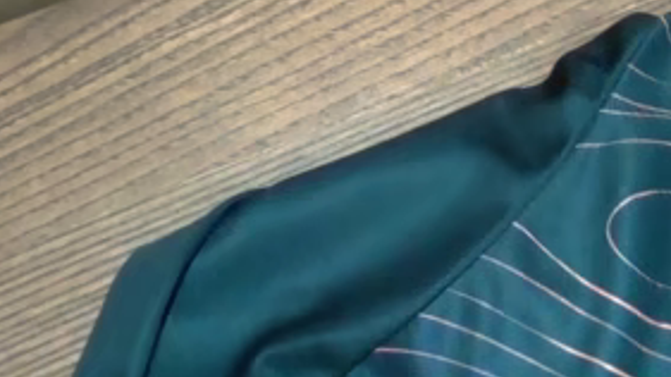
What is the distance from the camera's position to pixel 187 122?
24.2 centimetres

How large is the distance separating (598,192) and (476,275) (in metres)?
0.041

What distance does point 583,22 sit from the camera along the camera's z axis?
0.256 meters

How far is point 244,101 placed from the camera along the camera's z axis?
0.245 meters

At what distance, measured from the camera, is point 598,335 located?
0.198 m

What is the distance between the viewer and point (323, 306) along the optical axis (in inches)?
7.97

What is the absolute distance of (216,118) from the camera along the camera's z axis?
9.53 inches

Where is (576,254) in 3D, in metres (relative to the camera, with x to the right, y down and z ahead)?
(0.064, 0.017, 0.205)

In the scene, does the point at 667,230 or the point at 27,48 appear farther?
the point at 27,48

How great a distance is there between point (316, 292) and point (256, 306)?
0.63 inches

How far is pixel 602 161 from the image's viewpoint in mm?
214

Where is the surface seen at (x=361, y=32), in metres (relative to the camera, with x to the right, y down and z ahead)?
(0.009, -0.051, 0.256)

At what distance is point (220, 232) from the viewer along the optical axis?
209 mm

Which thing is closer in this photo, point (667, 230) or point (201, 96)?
point (667, 230)

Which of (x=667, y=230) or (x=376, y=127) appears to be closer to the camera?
(x=667, y=230)

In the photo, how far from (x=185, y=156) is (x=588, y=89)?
12.0cm

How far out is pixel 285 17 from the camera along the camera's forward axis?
0.849 feet

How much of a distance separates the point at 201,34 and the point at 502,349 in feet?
0.456

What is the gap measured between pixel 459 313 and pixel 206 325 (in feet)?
0.215

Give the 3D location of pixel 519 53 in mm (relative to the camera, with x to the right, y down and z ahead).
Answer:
(59, -43, 251)

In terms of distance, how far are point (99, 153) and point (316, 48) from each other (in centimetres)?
7.6
